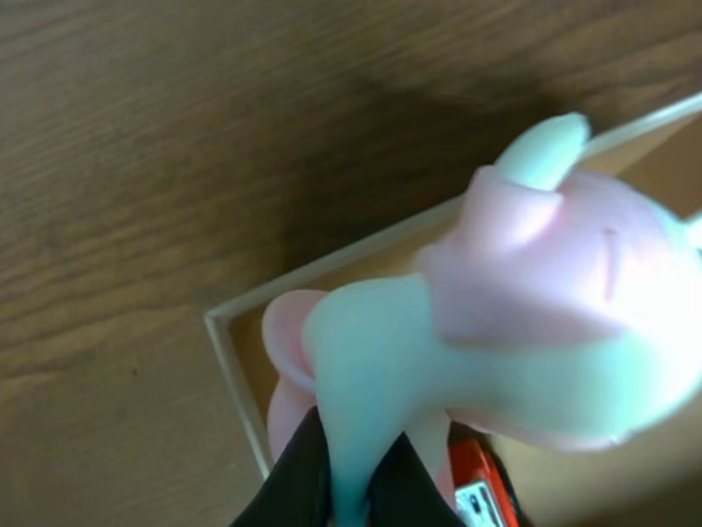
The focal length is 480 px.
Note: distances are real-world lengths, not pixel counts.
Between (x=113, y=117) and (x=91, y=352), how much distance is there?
0.136 m

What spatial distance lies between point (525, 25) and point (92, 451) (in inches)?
12.92

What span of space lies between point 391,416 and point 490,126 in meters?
0.213

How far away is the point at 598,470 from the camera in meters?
0.222

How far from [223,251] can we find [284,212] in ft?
0.129

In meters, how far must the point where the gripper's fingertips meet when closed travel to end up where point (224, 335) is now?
0.169

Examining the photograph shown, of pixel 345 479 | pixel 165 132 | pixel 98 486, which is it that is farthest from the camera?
pixel 165 132

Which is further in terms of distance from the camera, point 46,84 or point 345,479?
point 46,84

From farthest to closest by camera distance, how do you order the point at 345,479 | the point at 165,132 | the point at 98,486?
the point at 165,132, the point at 98,486, the point at 345,479

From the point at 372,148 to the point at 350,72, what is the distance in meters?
0.047

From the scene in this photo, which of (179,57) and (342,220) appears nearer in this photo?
(342,220)

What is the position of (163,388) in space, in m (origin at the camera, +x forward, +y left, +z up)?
(0.249, 0.100, -0.066)

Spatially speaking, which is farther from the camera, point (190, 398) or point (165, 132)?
point (165, 132)

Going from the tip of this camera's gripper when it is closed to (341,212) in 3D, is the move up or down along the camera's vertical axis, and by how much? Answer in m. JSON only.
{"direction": "up", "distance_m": 0.061}

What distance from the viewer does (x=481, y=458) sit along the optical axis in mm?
172

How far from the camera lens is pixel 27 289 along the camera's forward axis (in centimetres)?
26.5

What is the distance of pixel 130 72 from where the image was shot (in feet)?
0.919

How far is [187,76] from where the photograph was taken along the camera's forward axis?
27.6 cm

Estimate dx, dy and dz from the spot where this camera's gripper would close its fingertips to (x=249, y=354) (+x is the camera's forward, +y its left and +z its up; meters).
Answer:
(0.153, 0.051, -0.014)

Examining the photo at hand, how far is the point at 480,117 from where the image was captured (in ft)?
0.839

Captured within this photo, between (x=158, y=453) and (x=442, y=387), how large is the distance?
213mm

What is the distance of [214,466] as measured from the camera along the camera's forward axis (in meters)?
0.241

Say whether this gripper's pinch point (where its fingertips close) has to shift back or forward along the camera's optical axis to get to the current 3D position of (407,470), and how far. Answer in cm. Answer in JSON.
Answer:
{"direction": "back", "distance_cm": 2.7}

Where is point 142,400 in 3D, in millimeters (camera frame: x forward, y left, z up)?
(249, 111, -73)

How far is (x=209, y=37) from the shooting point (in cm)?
27.9

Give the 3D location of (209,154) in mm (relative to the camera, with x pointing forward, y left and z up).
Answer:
(267, 80, 62)

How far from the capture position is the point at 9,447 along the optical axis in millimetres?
252
